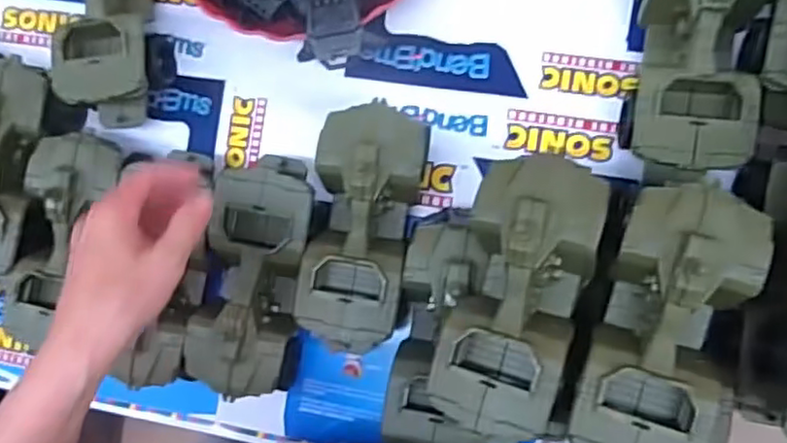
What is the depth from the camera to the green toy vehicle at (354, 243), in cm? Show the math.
Edge pixels: (381, 102), (336, 350)
Real span parallel to the image plane ≈ 19.8 cm
Span in pixels = √((381 − 336)² + (350 − 102)²) = 252 px
Focal length ≈ 660 px
Distance = focal length × real span ÷ span in pixels = 660 × 19.8 ÷ 252 = 51.9 cm
